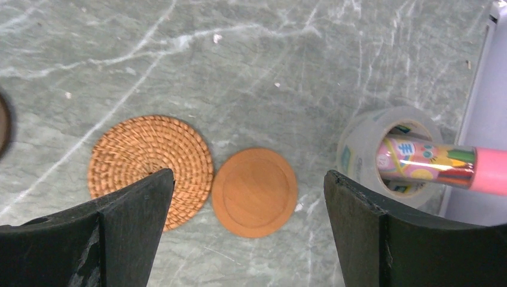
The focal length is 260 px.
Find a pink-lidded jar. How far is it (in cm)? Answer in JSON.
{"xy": [436, 162], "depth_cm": 24.5}
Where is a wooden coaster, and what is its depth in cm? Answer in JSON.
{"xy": [256, 192], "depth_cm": 26.3}
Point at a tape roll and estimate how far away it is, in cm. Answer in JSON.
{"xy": [365, 149], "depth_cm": 26.0}
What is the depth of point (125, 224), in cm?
9.7
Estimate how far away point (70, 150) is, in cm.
21.9
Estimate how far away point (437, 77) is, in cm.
34.2
